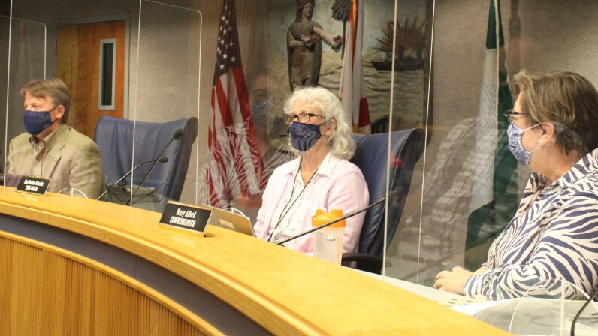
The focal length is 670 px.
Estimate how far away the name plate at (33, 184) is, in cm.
223.1
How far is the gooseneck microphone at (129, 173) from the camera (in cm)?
241.8
